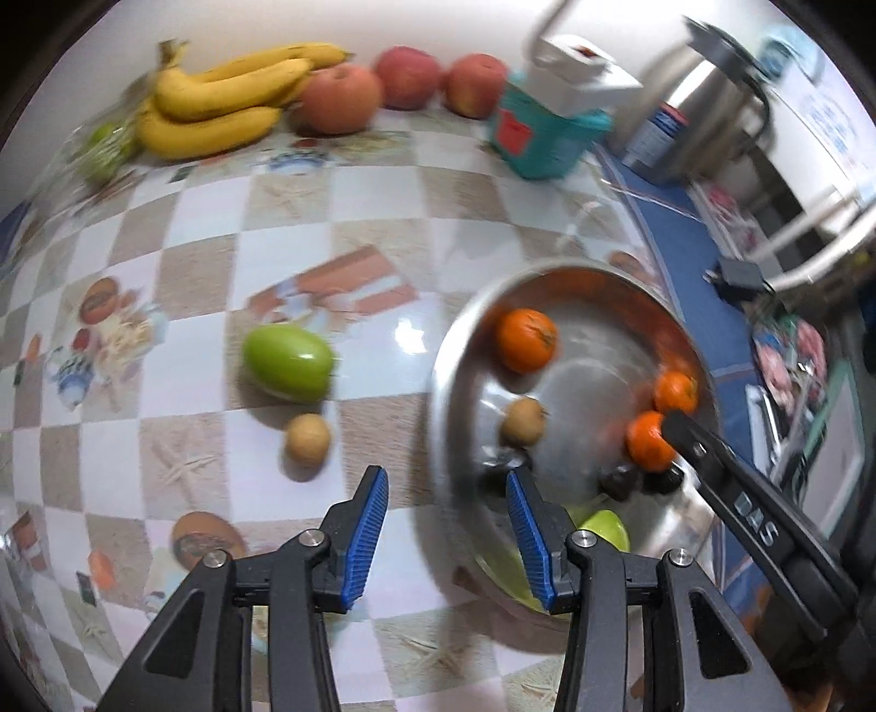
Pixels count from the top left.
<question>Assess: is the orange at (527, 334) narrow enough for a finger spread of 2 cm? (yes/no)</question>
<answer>no</answer>
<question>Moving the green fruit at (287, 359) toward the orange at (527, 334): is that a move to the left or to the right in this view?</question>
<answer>right</answer>
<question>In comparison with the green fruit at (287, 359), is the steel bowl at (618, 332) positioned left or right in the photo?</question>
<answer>right</answer>
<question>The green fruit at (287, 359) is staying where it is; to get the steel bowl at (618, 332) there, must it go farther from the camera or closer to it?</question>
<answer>closer</answer>
